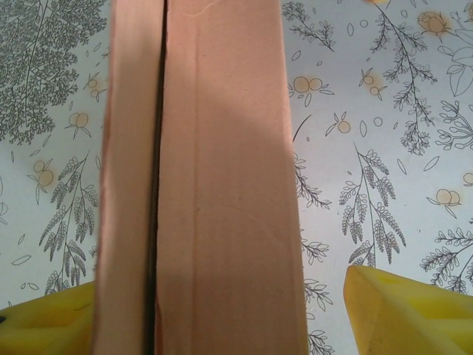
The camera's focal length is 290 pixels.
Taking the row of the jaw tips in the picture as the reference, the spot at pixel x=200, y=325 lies below it.
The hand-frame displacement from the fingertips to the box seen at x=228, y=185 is 0 cm to the left, 4 cm up and 0 cm forward.
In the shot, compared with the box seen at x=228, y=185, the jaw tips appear lower.
